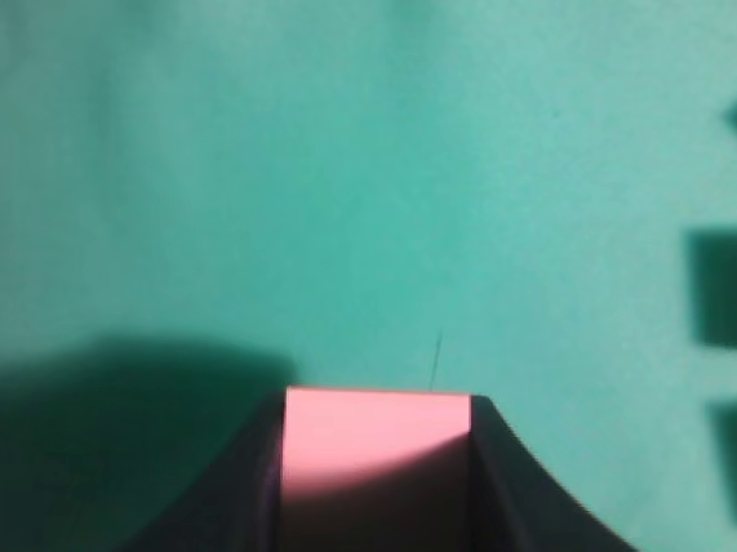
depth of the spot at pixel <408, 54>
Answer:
20.0 cm.
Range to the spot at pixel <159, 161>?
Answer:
21.2 cm.
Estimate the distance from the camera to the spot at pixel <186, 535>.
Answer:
7.5 cm.
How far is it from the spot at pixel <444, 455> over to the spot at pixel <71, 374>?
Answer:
15.3 cm.
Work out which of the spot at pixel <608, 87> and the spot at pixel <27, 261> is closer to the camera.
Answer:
The spot at pixel <608, 87>.
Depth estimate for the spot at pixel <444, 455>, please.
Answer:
10.1 cm.
